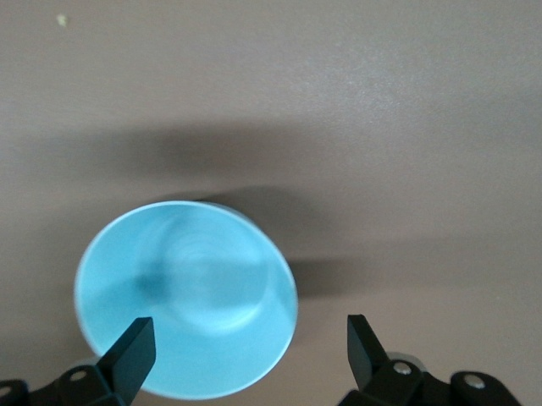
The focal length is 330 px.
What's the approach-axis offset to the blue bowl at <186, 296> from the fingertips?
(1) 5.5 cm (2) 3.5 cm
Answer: 1
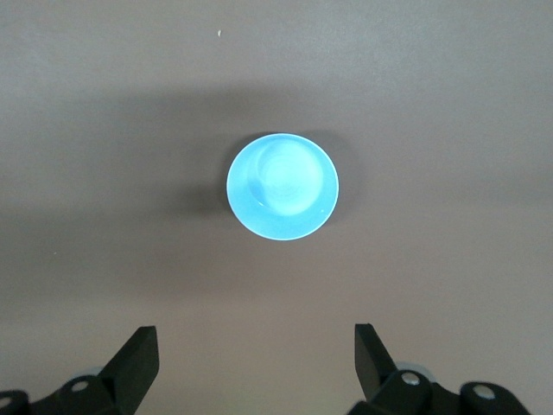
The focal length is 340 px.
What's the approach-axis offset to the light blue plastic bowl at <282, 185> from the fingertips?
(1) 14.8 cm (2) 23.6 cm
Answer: 2
